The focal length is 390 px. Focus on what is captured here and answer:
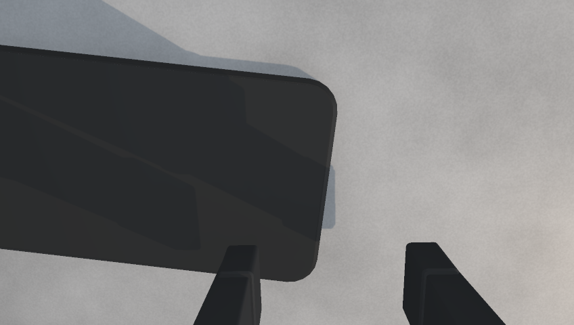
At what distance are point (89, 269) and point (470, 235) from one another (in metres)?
0.15

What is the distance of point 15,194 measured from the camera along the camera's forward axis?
0.455ft

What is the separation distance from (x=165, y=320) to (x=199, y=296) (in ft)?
0.06

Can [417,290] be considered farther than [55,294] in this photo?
No

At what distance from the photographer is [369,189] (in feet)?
0.47

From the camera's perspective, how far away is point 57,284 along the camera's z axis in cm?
15.6

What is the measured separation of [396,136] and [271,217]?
0.05 meters

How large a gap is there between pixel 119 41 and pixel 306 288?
11.3 centimetres

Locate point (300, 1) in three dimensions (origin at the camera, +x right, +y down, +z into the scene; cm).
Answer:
(0.5, -5.3, 12.7)

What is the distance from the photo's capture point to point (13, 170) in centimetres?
13.6

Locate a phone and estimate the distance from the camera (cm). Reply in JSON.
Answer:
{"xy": [162, 162], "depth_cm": 13.4}

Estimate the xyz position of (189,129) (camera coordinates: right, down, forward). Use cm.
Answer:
(-3.3, -1.1, 13.0)

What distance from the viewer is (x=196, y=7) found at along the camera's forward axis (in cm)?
12.9

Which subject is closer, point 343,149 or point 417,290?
point 417,290

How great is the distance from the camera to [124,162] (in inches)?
5.28

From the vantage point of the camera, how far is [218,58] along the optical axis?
13.2 cm

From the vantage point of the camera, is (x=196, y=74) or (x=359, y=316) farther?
(x=359, y=316)

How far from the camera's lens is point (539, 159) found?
0.14 metres
